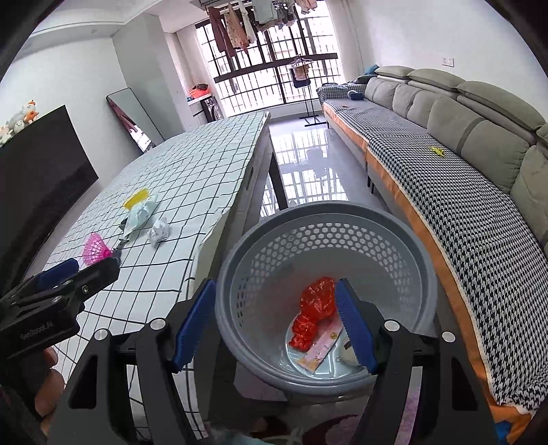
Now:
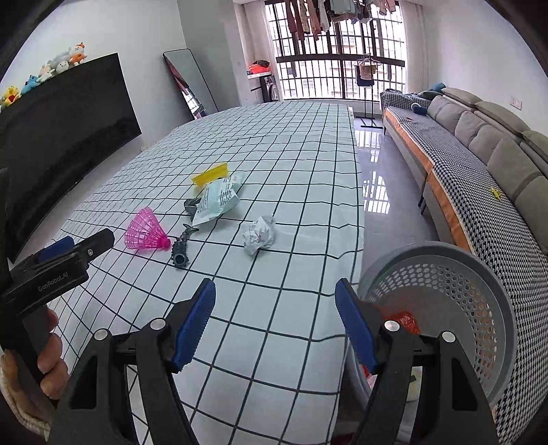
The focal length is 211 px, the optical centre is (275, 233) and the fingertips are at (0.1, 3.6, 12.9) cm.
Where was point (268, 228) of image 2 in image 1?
[163, 225]
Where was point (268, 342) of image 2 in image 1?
[156, 297]
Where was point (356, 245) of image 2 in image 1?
[217, 221]
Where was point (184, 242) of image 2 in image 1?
[119, 250]
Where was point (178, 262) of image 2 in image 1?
[114, 263]
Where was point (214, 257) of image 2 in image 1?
[135, 254]
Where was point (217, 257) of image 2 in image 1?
[137, 254]
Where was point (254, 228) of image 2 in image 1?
[153, 227]
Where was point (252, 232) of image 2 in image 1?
[152, 230]
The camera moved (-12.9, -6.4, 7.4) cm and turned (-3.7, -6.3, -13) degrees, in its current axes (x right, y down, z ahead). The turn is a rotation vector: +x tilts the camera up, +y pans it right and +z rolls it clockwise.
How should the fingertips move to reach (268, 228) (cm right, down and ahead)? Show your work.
Same point in image 1: (163, 225)
Lens distortion: too large to triangulate
Depth: about 24.5 cm
Right of the camera = (x - centre x) * depth / focal length = (268 - 275) * 24.5 / 211 = -0.8 cm
Down from the camera = (y - centre y) * depth / focal length = (228 - 233) * 24.5 / 211 = -0.6 cm
From the fingertips = (right, down, depth) - fingertips = (-0.8, -0.6, 24.5) - (0.1, 3.6, 12.9) = (-0.9, -4.2, 11.6) cm
Between the fingers? no
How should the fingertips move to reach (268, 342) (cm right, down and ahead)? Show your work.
Same point in image 1: (156, 297)
Lens distortion: too large to triangulate
Depth: about 16.9 cm
Right of the camera: about -0.6 cm
Down from the camera: about 9.6 cm
From the fingertips = (right, down, depth) - fingertips = (-0.6, 9.6, 16.9) - (0.1, 3.6, 12.9) = (-0.7, 6.0, 4.0) cm
Between the fingers? no
